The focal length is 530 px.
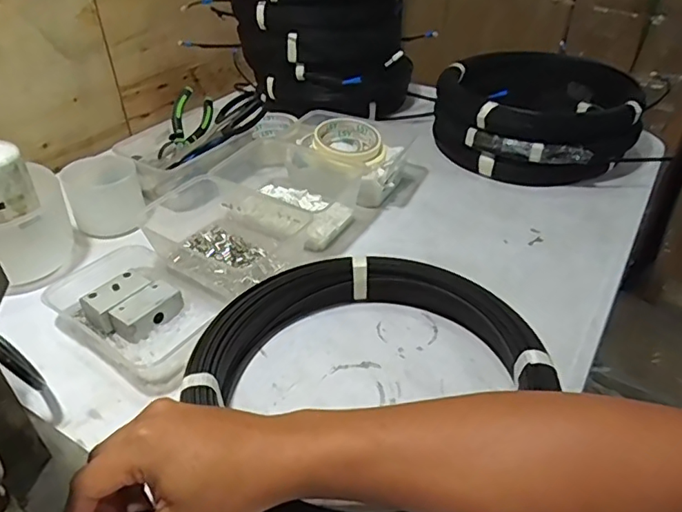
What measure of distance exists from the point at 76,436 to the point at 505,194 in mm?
577

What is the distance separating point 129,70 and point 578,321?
33.81 inches

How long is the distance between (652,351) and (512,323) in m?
1.184

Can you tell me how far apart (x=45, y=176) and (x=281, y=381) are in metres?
0.354

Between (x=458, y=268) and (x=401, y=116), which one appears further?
(x=401, y=116)

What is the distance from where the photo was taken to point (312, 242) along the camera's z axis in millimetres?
626

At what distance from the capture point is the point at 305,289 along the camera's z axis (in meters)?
0.527

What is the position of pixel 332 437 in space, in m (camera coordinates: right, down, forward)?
(-0.005, 0.106, 0.308)

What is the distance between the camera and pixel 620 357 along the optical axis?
1.387 m

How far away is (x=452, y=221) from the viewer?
65.8 cm

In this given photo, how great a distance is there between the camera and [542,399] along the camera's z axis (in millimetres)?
322

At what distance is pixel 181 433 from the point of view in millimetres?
304

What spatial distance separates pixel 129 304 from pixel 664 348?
4.621 feet

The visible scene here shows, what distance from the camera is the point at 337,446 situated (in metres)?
0.305

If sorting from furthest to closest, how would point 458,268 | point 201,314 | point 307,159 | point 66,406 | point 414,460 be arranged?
point 307,159, point 458,268, point 201,314, point 66,406, point 414,460

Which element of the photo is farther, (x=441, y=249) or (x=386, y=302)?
(x=441, y=249)

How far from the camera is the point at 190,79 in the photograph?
1072 mm

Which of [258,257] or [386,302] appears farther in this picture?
[258,257]

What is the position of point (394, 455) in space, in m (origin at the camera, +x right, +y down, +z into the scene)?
(0.031, 0.113, 0.300)

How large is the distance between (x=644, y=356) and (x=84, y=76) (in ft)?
4.778

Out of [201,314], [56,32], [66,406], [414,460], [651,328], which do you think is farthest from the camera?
[651,328]

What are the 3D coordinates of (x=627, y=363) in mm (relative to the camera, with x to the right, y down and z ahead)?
(749, 282, 1380)

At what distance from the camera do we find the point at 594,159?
689 millimetres
